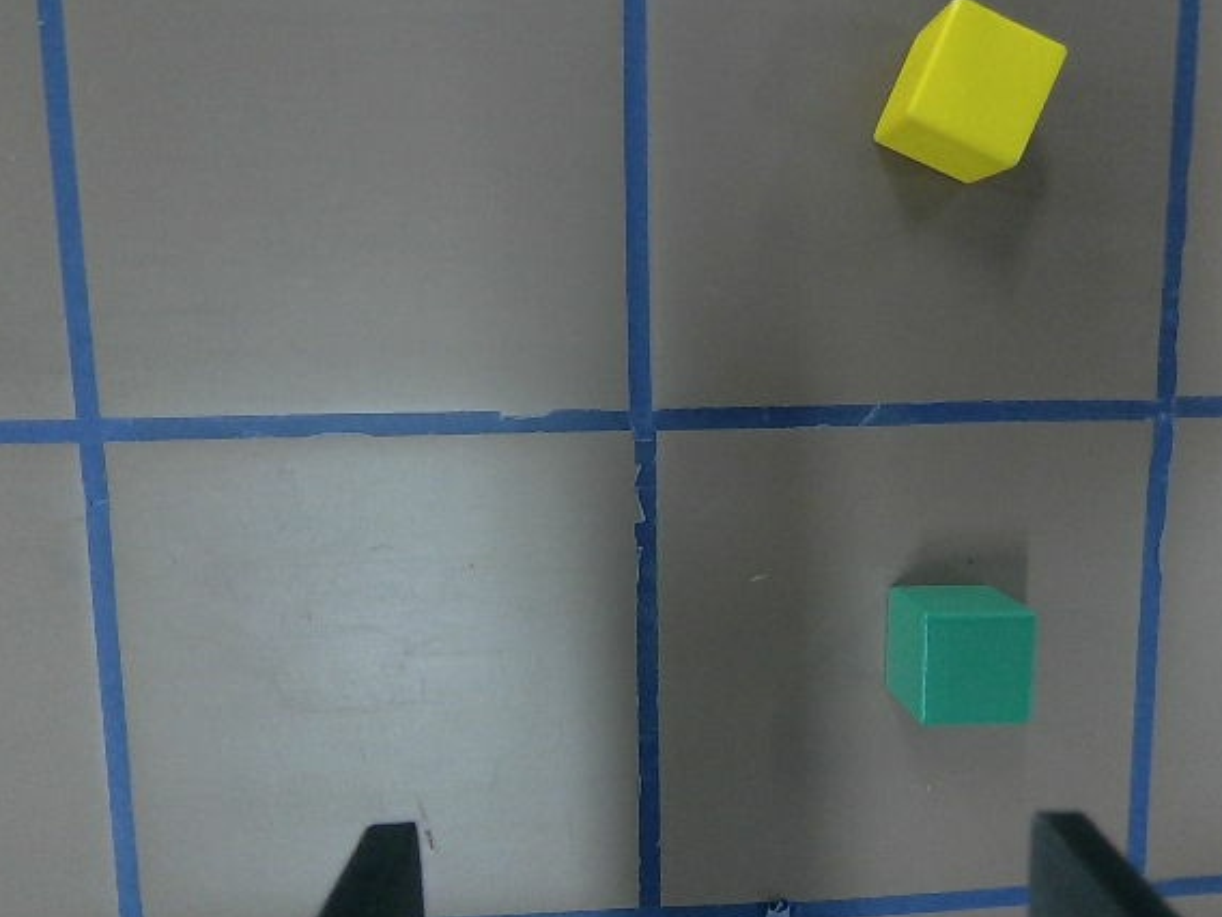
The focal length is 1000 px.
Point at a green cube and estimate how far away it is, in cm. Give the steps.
Location: (962, 640)
Endpoints: (887, 655), (1033, 655)
Size in the image = 1033 - 887 = 146 px
Physical size ≈ 6.4 cm
Depth = focal length × physical size / size in the image = 1000 × 6.4 / 146 = 43.8 cm
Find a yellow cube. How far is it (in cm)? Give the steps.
Location: (975, 80)
Endpoints: (904, 62), (1035, 122)
Size in the image = √((1035 - 904)² + (122 - 62)²) = 144 px
Physical size ≈ 6.0 cm
Depth = focal length × physical size / size in the image = 1000 × 6.0 / 144 = 41.7 cm
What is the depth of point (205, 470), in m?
0.436
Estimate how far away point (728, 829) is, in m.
0.476
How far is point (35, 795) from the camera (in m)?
0.451
